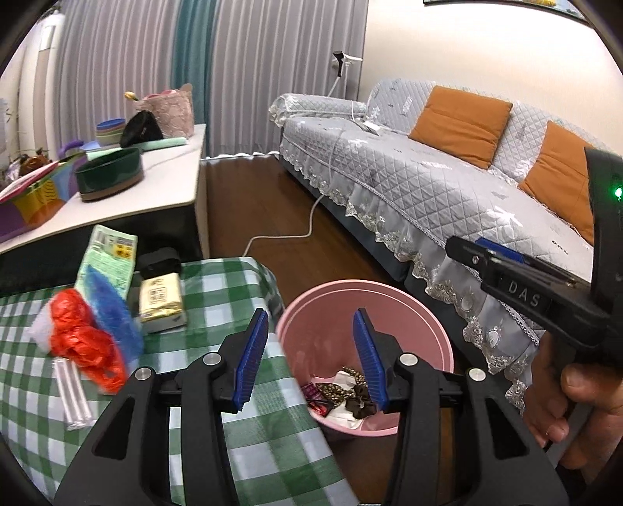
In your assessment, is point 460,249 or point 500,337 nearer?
point 460,249

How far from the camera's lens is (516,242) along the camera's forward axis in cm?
34.1

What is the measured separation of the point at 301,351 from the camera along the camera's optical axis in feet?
1.27

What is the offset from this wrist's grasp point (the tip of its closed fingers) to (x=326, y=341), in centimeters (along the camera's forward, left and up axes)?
(30.1, -2.8, -13.0)

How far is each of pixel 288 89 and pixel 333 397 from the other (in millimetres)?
2195

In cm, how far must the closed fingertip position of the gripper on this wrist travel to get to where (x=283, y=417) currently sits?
12.2

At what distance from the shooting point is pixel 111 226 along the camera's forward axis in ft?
0.79

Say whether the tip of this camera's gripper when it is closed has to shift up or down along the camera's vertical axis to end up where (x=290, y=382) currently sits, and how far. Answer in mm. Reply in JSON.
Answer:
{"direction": "down", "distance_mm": 89}

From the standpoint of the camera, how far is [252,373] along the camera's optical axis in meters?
0.08

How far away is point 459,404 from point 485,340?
50.4 centimetres

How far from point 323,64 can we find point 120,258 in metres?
2.29

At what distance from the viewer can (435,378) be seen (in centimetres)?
6.5

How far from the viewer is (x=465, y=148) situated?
0.84 m

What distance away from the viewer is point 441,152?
0.92 metres

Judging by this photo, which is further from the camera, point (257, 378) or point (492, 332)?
point (492, 332)

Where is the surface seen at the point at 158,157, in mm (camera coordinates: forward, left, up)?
(479, 387, 244)

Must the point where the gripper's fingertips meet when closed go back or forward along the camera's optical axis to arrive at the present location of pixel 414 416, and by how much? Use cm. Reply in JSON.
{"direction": "back", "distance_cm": 7.9}

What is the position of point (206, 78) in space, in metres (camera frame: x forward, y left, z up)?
(1.416, 0.847, 1.420)

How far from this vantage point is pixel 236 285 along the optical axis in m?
0.30

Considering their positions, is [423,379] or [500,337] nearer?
[423,379]

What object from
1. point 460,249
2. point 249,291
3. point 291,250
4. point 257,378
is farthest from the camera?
point 291,250

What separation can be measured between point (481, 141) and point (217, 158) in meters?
1.96

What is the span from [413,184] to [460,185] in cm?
13.3

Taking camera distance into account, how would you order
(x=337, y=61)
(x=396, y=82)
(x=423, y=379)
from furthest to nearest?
(x=337, y=61) → (x=396, y=82) → (x=423, y=379)

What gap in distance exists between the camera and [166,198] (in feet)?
0.94

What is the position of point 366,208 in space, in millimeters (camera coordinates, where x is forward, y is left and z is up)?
(785, -184, 152)

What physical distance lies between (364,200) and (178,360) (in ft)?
2.38
